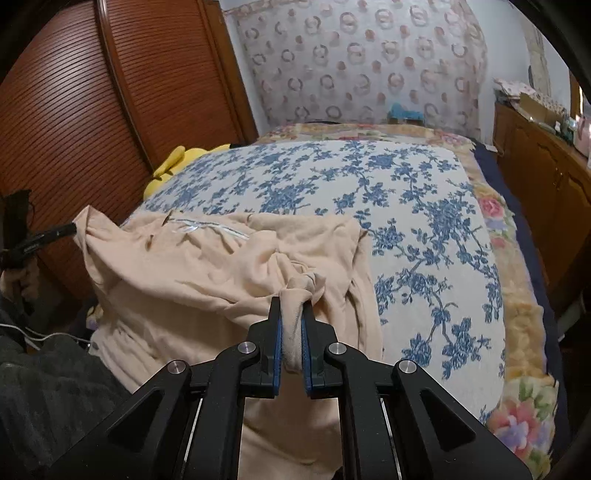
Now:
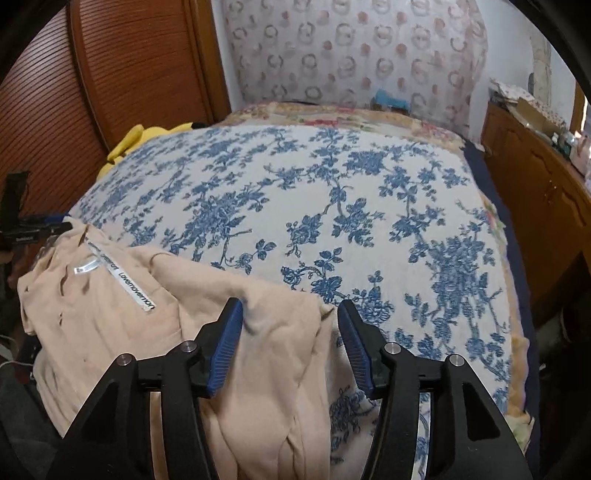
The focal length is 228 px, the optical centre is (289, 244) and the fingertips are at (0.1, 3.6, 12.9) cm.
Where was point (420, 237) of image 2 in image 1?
[419, 200]
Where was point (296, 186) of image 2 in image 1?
[335, 178]
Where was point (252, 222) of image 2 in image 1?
[309, 200]
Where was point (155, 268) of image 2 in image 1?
[251, 222]
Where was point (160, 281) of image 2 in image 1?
[254, 228]
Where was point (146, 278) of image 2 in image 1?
[243, 228]
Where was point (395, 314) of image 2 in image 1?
[406, 238]
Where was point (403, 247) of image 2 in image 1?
[408, 206]
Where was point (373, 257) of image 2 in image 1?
[389, 212]
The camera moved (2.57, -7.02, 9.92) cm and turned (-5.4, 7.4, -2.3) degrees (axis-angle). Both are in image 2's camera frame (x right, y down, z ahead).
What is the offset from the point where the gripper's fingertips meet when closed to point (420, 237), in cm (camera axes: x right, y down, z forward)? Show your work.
Same point in image 1: (419, 200)
Lens distortion: too large to triangulate
Estimated depth ~ 17.3 cm
Right of the camera ~ 11.3 cm
Down from the camera ~ -0.6 cm
From the fingertips = (right, down, depth) - fingertips = (11.3, -0.6, 17.3) - (0.1, 3.6, 12.9) = (11.2, -4.2, 4.4) cm
Between the fingers? no
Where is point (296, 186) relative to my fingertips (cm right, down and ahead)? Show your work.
Same point in image 1: (335, 178)
Lens distortion: too large to triangulate
Estimated depth ~ 23.5 cm
Right of the camera ~ 0.7 cm
Down from the camera ~ -6.2 cm
From the fingertips = (right, down, depth) - fingertips = (0.7, -6.2, 23.5) - (0.1, 3.6, 12.9) = (0.6, -9.8, 10.6) cm
Between the fingers? no
